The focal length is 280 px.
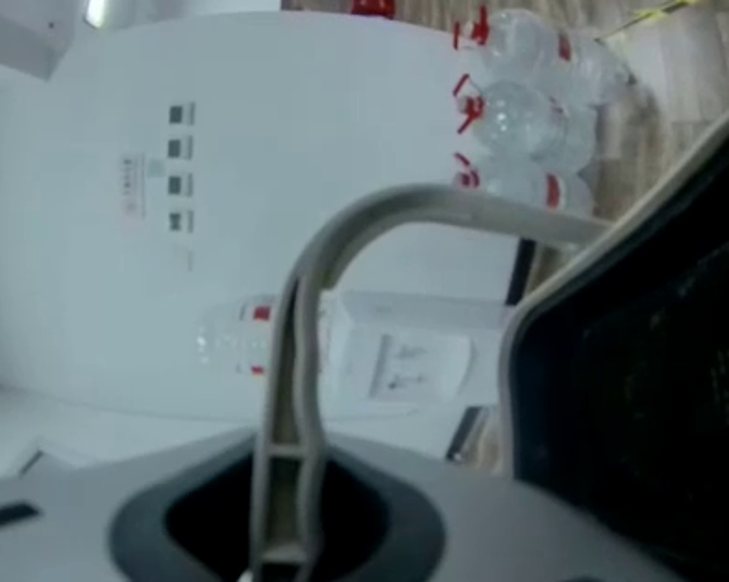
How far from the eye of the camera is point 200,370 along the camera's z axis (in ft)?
3.34

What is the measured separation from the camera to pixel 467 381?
902 millimetres

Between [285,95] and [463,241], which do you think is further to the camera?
[463,241]

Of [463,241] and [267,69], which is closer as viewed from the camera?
[267,69]

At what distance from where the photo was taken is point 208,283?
92.7 cm

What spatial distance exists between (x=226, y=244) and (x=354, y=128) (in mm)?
605

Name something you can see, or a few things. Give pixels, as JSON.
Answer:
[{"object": "handle", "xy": [295, 364]}]

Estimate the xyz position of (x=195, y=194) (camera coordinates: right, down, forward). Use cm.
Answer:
(-57.9, -35.2, 82.9)

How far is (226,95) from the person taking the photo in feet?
2.49

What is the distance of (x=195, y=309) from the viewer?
0.94 m

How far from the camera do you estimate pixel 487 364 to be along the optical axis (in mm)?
892

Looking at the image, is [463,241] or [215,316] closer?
[215,316]

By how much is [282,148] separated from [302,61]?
320mm

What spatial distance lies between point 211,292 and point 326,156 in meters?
0.65

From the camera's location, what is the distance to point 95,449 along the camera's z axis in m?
0.82

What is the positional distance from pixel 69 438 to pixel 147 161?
1.45 meters

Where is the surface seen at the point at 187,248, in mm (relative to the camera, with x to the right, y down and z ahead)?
(-637, -163, 875)

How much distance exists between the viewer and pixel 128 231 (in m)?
0.80
